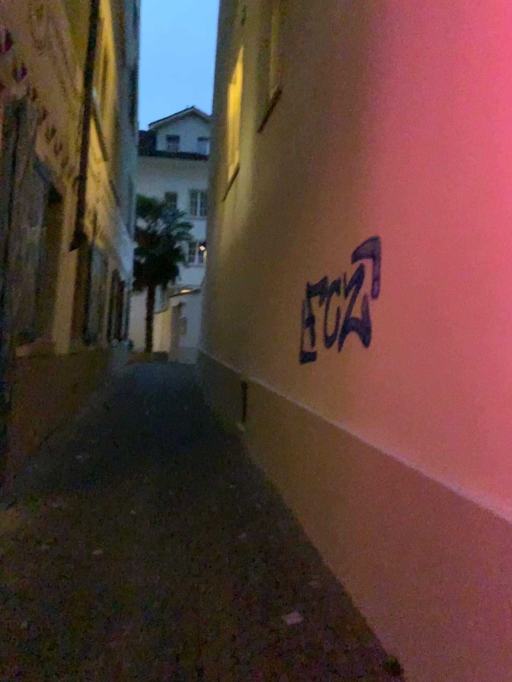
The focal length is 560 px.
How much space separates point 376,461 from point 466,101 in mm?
1507

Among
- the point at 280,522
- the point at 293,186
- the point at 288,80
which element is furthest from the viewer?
the point at 288,80

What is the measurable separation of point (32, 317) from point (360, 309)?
112 inches

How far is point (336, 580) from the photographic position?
114 inches

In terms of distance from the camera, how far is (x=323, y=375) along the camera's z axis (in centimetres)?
350

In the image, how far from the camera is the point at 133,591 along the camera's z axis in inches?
111

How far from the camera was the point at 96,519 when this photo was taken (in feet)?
12.4

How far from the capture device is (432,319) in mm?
2160

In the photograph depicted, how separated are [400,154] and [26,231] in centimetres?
265

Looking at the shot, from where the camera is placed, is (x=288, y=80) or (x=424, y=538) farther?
(x=288, y=80)

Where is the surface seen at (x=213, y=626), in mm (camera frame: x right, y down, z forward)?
(-186, 1309, 2523)

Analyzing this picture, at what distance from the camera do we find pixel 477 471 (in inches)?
70.3

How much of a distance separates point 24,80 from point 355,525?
3547 millimetres

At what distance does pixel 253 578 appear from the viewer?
9.76ft

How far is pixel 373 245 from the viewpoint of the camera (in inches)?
110

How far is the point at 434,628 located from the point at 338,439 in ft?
3.92

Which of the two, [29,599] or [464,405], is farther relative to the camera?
[29,599]

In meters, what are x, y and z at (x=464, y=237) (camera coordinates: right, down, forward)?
(0.72, -0.33, 1.93)

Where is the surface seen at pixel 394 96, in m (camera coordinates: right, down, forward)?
(0.65, -1.10, 2.62)

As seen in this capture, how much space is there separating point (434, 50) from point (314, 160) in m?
1.72

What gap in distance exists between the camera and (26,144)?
3818 millimetres

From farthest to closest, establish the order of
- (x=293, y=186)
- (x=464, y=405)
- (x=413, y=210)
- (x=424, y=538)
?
(x=293, y=186)
(x=413, y=210)
(x=424, y=538)
(x=464, y=405)

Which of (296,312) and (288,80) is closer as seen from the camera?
(296,312)
